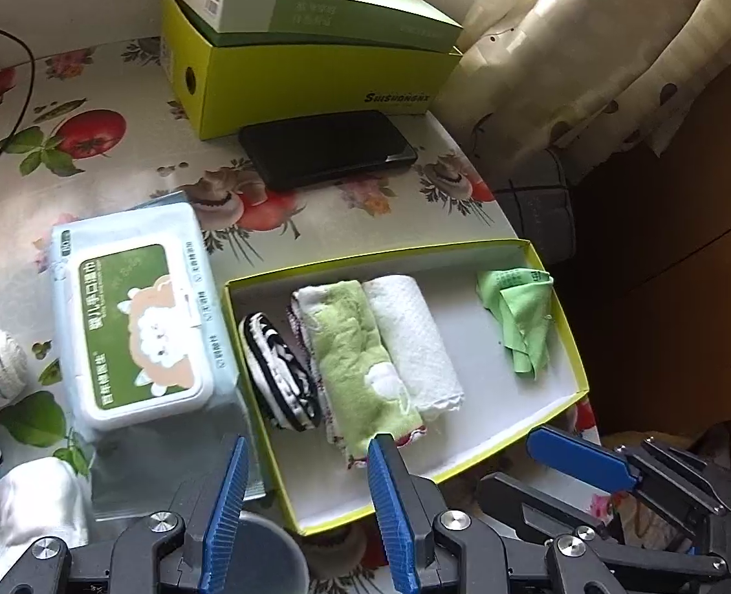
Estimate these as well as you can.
Q1. Which is nearer to the camera, would you say: the shallow yellow-rimmed tray at (574, 389) or the white towel roll at (413, 340)?
A1. the white towel roll

Q2. Judging by depth only, is the striped sock roll at (278, 373) nearer to the viewer than the crumpled green cloth at (516, 314)? True or false?
A2. true

Q3. Compute the depth of the white sock at (31, 515) in camera coordinates.
A3. roughly 4.8 in

Q4. Compute the depth of the yellow-green box at (306, 56) in camera coordinates.
A4. roughly 11.1 in

Q5. camera to the spot at pixel (261, 226) distance pls
A5. roughly 11.5 in

